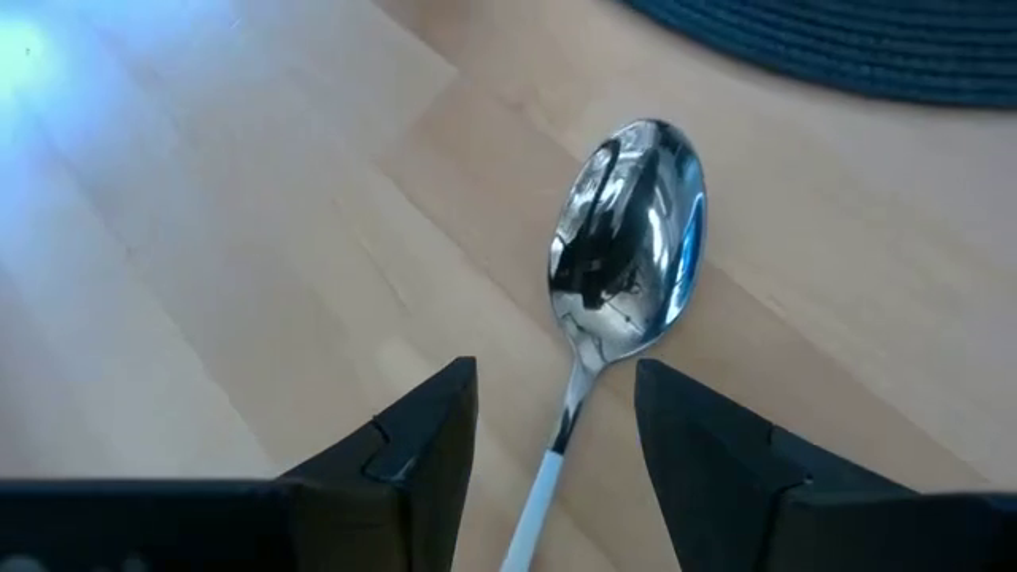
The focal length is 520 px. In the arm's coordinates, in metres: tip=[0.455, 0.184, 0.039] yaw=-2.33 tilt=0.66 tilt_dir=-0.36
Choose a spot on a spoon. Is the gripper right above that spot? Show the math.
Spoon: pixel (626, 243)
Where the gripper would land: (590, 391)
Gap right in the picture ≈ 0.014 m
Gap up in the picture ≈ 0.036 m
Picture right, in the arm's axes = (cos(yaw), sin(yaw)) = (cos(-2.33), sin(-2.33)) = (-0.688, -0.725)
Picture up, in the arm's axes = (-sin(yaw), cos(yaw)) = (0.725, -0.688)
Move = gap right · picture right + gap up · picture up = 0.014 · (-0.688, -0.725) + 0.036 · (0.725, -0.688) = (0.016, -0.035) m
Target = tip + move = (0.455, 0.184) + (0.016, -0.035) = (0.471, 0.149) m
Distance to move = √(0.016² + (-0.035)²) = 0.038 m
Lined up (within 0.02 m)? 0.038 ≥ 0.02, so no
